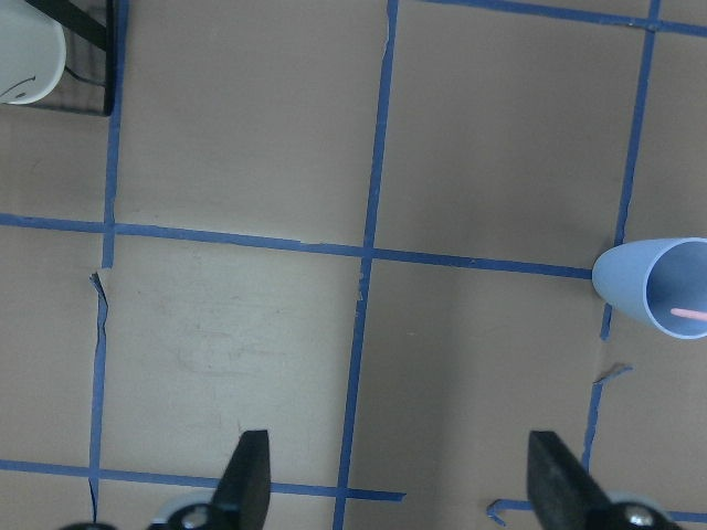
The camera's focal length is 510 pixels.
Looking down from my wrist, is the pale blue plastic cup located at x=664, y=276 off to my left? no
The pale blue plastic cup located at x=664, y=276: how far in front of the fingers, along the direction the hand points? approx. 32.2 centimetres
Should the arm shift up or down, in the image from its camera, to be aimed at the pale blue plastic cup located at x=664, y=276? up
